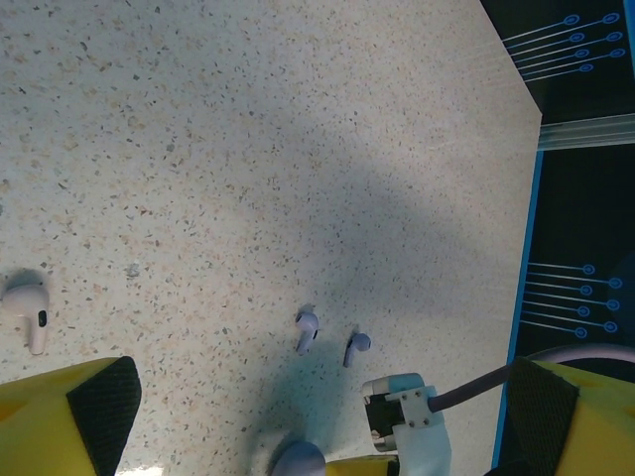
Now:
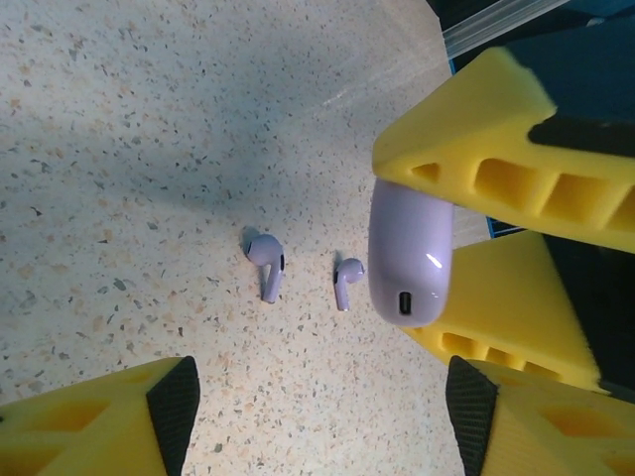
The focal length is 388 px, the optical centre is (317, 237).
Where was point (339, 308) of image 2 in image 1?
[344, 365]
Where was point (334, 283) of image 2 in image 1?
[347, 347]
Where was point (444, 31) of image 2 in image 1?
[543, 125]
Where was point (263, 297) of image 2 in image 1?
[297, 349]
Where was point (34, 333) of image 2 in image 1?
[183, 350]
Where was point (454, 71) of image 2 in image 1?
[541, 163]
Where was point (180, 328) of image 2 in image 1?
[245, 359]
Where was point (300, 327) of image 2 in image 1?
[313, 372]
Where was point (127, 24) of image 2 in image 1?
[273, 174]
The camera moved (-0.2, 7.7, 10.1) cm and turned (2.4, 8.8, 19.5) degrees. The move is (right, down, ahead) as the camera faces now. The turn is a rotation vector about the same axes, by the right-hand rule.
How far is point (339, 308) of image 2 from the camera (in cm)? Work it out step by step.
In image 1: (344, 365)
Lens distortion: small
Without the rotation = (344, 365) rotated by (-2.4, -8.8, -19.5) degrees = (330, 375)
Disparity in y = 375 - 308 = 67 px
Pixels from centre = 375 - 237 = 138 px
Depth = (focal length * move down - pixels from centre * move ahead) / disparity = (388 * 7.7 - 138 * 10.1) / 67 = (2987.6 - 1393.8) / 67 = 1593.8 / 67 = 23.8 cm
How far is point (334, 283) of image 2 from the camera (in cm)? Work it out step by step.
In image 1: (347, 347)
Lens distortion: small
Without the rotation = (347, 347) rotated by (-2.4, -8.8, -19.5) degrees = (326, 357)
Disparity in y = 357 - 283 = 74 px
Pixels from centre = 357 - 237 = 120 px
Depth = (focal length * move down - pixels from centre * move ahead) / disparity = (388 * 7.7 - 120 * 10.1) / 74 = (2987.6 - 1212) / 74 = 1775.6 / 74 = 24.0 cm
